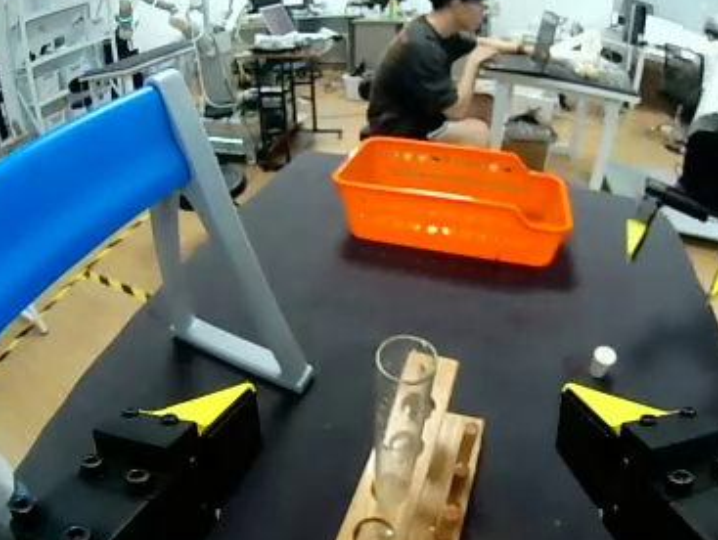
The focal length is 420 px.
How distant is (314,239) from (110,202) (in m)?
0.355

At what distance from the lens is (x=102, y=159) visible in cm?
19.6

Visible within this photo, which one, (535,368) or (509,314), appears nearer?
(535,368)

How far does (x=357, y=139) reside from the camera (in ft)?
9.296

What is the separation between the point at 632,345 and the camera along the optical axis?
0.372 m

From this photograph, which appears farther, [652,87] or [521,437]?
[652,87]

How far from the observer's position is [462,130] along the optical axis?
1.571 meters

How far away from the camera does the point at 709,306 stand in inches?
15.62

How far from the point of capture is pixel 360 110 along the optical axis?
11.107 feet

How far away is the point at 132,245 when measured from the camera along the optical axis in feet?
6.353

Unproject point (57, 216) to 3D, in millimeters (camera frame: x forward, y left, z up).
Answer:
(175, 159, 24)

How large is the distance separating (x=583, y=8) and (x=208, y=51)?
4.220m

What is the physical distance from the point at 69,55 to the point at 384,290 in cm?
472.8

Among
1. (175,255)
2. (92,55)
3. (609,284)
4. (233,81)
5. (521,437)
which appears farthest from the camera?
(92,55)

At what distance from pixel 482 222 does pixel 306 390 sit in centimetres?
26.6

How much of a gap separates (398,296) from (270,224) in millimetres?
229

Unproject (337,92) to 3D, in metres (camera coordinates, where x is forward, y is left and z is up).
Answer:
(3.875, 0.243, 1.753)

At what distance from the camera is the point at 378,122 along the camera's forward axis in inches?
65.09

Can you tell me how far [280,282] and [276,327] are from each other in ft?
0.515

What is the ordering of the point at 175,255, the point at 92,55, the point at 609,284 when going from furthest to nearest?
the point at 92,55, the point at 609,284, the point at 175,255

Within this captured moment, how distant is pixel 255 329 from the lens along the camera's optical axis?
429 millimetres

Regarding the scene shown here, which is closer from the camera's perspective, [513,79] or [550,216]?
[550,216]

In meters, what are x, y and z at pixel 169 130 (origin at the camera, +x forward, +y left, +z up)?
(0.234, 0.122, 0.085)
